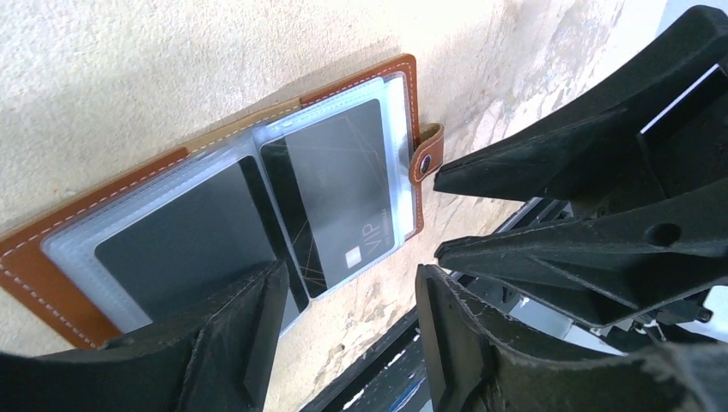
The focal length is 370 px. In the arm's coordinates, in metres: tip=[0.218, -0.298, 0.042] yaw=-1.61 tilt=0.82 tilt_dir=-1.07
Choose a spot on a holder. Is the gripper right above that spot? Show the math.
Holder: at (51, 257)
Where the gripper would land: (315, 246)
Error right in the picture ≈ -0.084 m
Error up in the picture ≈ 0.030 m (measured in the arm's xy plane; from this camera angle, the point appears below the landing spot)
Picture right, in the arm's axes = (cos(yaw), sin(yaw)) = (cos(-1.61), sin(-1.61)) = (-0.039, -0.999)
Picture up, in the arm's axes = (-sin(yaw), cos(yaw)) = (0.999, -0.039)
Move = error right * picture right + error up * picture up = -0.084 * (-0.039, -0.999) + 0.030 * (0.999, -0.039) = (0.033, 0.083) m
New position = tip + move = (0.218, -0.298) + (0.033, 0.083) = (0.251, -0.215) m
Length of the move = sqrt(0.033^2 + 0.083^2) = 0.089 m
Lined up (within 0.02 m)? 0.089 >= 0.02, so no
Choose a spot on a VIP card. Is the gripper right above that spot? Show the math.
VIP card: at (339, 189)
Where the gripper would land: (315, 246)
Error right in the picture ≈ 0.014 m
Error up in the picture ≈ 0.024 m
Picture right, in the arm's axes = (cos(yaw), sin(yaw)) = (cos(-1.61), sin(-1.61)) = (-0.039, -0.999)
Picture up, in the arm's axes = (-sin(yaw), cos(yaw)) = (0.999, -0.039)
Move = error right * picture right + error up * picture up = 0.014 * (-0.039, -0.999) + 0.024 * (0.999, -0.039) = (0.023, -0.015) m
New position = tip + move = (0.218, -0.298) + (0.023, -0.015) = (0.241, -0.313) m
Length of the move = sqrt(0.023^2 + (-0.015)^2) = 0.027 m
Lined up (within 0.02 m)? 0.027 >= 0.02, so no
